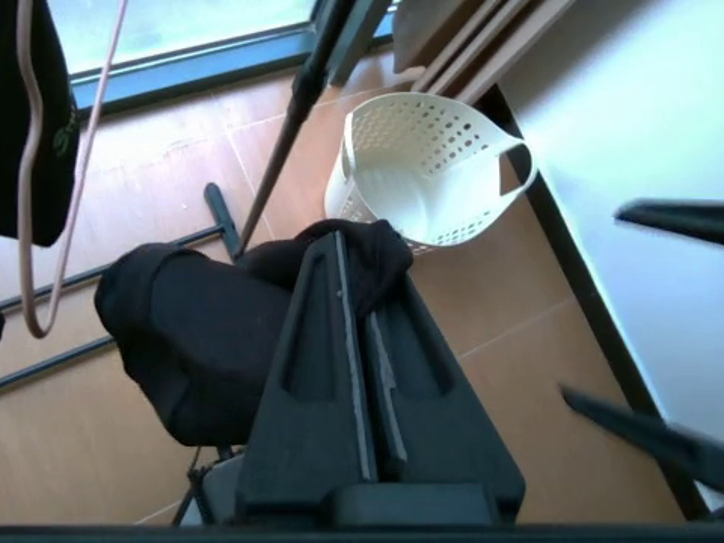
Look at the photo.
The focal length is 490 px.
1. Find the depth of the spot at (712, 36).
The camera is separated from the spot at (712, 36) by 3.2 feet.
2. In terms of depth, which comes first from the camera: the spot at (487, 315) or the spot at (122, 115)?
Measured from the camera, the closer of the spot at (487, 315) and the spot at (122, 115) is the spot at (122, 115).
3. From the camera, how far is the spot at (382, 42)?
The spot at (382, 42) appears at a camera distance of 5.0 feet.
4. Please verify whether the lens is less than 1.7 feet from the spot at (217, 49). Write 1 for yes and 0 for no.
0
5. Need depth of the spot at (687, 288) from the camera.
In camera coordinates, the spot at (687, 288) has a depth of 4.0 feet.
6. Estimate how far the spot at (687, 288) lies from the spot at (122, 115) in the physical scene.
The spot at (687, 288) lies at a distance from the spot at (122, 115) of about 4.7 feet.
